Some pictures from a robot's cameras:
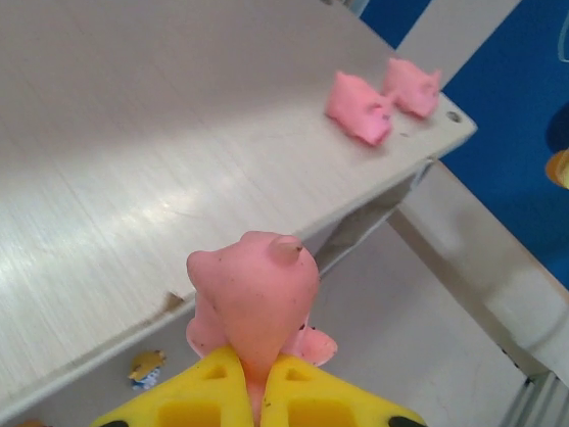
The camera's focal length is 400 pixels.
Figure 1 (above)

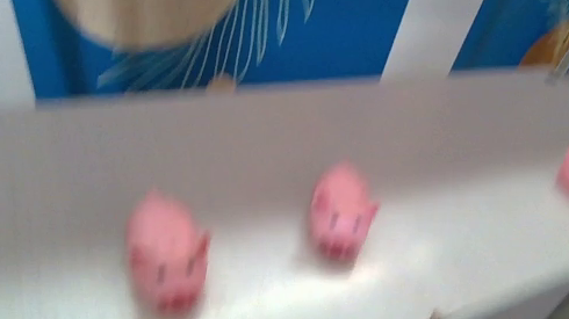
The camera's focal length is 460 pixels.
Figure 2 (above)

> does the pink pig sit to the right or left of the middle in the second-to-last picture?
right
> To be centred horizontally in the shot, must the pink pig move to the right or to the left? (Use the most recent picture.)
right
